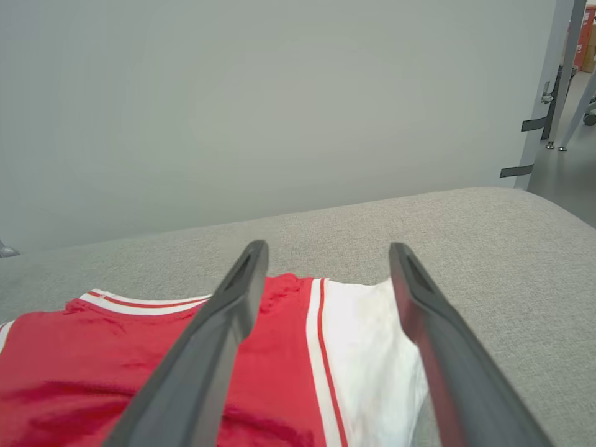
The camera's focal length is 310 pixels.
Operator: Pixel (x=112, y=162) and pixel (x=485, y=388): which one is nearer to the camera? Answer in a sentence.
Robot: The closer one is pixel (x=485, y=388).
Operator: Pixel (x=429, y=208) and pixel (x=280, y=48): which one is nearer to the camera? Answer in a sentence.
Robot: The closer one is pixel (x=429, y=208).
Operator: Pixel (x=361, y=180) and pixel (x=400, y=53): which one is nearer to the camera? Answer in a sentence.
Robot: The closer one is pixel (x=400, y=53).
Operator: Distance of pixel (x=361, y=180) relative to pixel (x=485, y=388)? Give it in mm. Tell me briefly.
Robot: Just about 560 mm.
Operator: Could you estimate how far pixel (x=311, y=338) is from the camera? Give it in mm. Tell me briefly.
Robot: 230 mm, roughly.
